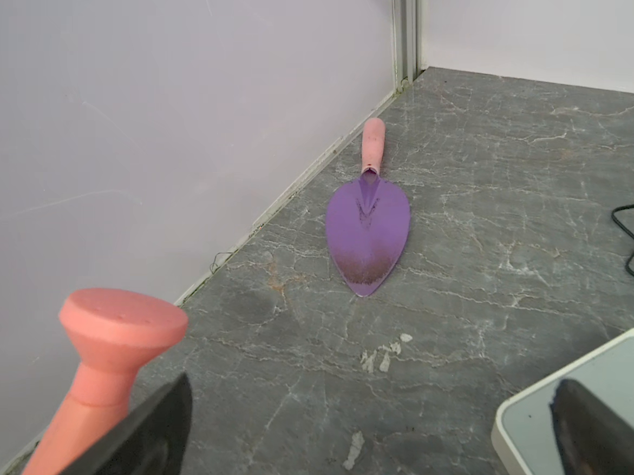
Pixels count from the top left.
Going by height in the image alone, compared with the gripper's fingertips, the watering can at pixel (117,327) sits higher.
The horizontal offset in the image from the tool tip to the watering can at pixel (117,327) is 8.3 centimeters to the left.
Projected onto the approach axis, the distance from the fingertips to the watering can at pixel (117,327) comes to 3.4 centimeters.
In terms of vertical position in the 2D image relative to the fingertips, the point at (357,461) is further down.
